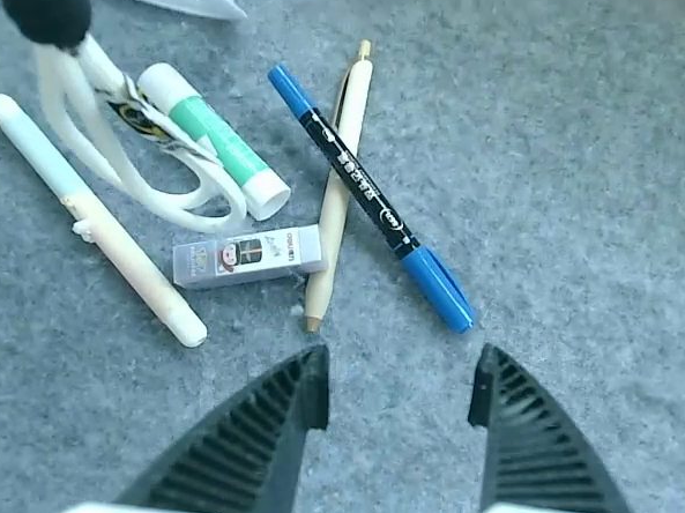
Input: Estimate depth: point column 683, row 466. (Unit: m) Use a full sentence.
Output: Measured from the camera, point column 683, row 466 is 0.212 metres away.
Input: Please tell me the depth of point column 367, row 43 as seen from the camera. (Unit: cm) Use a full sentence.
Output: The z-distance from the camera to point column 367, row 43 is 25.8 centimetres.
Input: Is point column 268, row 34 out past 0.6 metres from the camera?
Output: no
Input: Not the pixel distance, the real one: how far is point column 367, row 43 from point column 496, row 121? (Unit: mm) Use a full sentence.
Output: Measured in 3D, the distance from point column 367, row 43 to point column 496, row 121 is 74 millimetres.
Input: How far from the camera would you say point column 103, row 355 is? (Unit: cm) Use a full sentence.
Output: Seen from the camera, point column 103, row 355 lies at a depth of 21.3 centimetres.
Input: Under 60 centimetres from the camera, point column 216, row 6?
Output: yes
